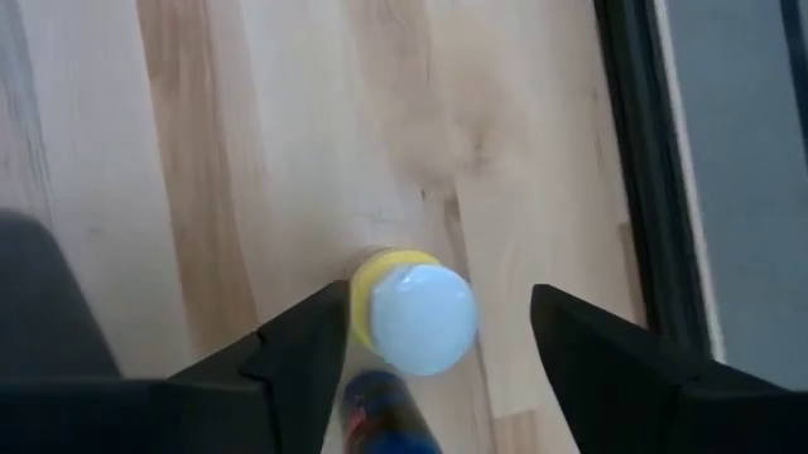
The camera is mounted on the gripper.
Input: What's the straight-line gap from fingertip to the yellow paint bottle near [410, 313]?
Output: 2.0 centimeters
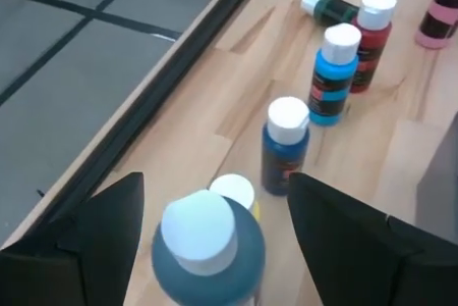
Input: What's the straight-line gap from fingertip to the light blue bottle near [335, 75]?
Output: 20.4 centimeters
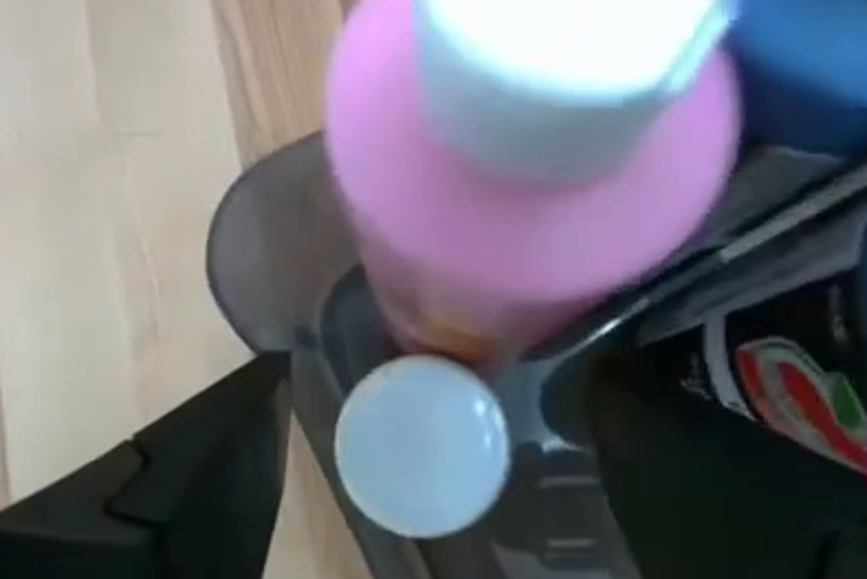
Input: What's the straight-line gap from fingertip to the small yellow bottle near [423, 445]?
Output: 1.2 centimeters
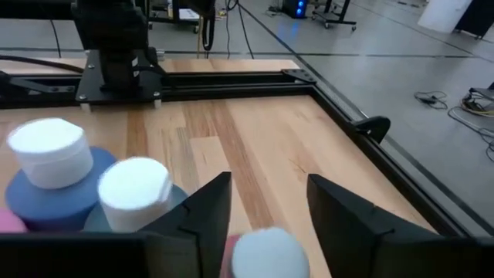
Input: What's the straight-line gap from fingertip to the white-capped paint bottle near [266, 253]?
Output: 3.2 centimeters
